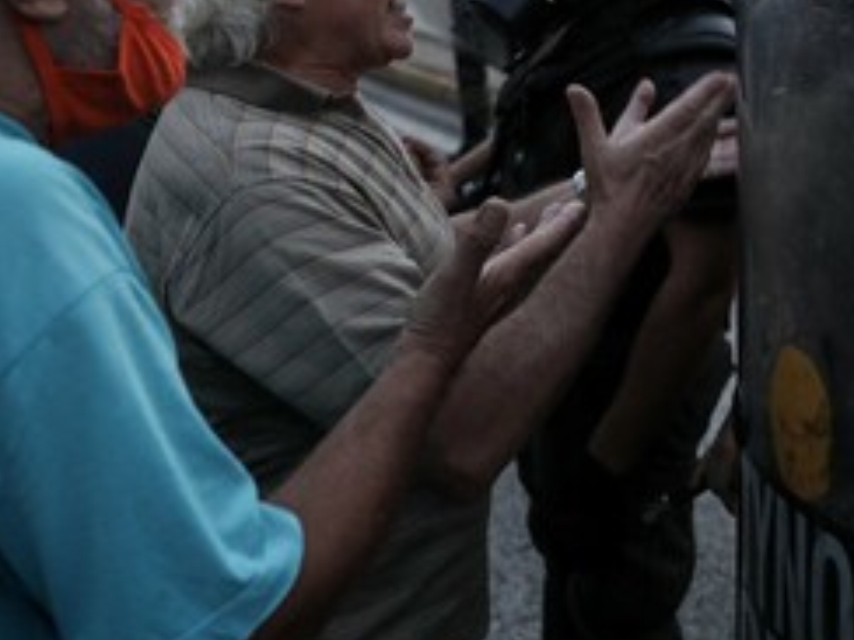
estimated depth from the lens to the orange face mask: 105.9 cm.
